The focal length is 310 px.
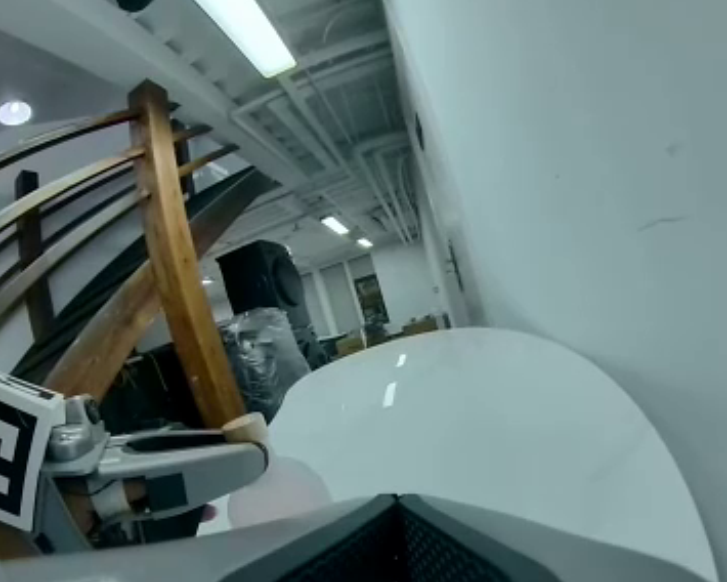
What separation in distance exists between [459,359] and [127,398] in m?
1.627

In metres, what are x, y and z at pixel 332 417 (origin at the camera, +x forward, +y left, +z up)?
(0.494, 0.055, -0.208)

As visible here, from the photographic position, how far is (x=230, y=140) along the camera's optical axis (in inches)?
83.46

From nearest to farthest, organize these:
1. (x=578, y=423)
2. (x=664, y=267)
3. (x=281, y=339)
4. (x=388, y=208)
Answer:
(x=664, y=267) < (x=578, y=423) < (x=281, y=339) < (x=388, y=208)

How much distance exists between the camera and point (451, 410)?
370 mm

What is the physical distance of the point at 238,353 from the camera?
167.9cm

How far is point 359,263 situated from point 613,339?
3.997m

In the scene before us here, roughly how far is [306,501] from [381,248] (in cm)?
418.4

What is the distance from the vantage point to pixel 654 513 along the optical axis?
111 millimetres

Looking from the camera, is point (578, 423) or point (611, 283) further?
point (611, 283)

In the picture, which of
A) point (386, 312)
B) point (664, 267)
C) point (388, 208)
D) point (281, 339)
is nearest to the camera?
point (664, 267)

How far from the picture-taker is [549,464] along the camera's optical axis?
0.202m

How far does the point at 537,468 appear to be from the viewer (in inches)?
8.02

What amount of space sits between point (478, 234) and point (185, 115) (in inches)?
72.05

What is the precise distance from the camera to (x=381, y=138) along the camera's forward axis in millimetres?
2563

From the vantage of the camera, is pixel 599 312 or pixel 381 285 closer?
pixel 599 312

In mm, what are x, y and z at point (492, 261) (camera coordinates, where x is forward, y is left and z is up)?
(844, -360, 92)

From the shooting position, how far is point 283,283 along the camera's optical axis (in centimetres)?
273.7

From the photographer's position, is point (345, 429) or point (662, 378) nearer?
point (662, 378)

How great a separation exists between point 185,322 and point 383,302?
3.200m

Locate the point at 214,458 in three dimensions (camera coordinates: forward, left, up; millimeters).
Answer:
(152, 86, -89)

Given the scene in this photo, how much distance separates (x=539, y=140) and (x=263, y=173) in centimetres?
272.6

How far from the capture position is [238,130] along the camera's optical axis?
2037mm
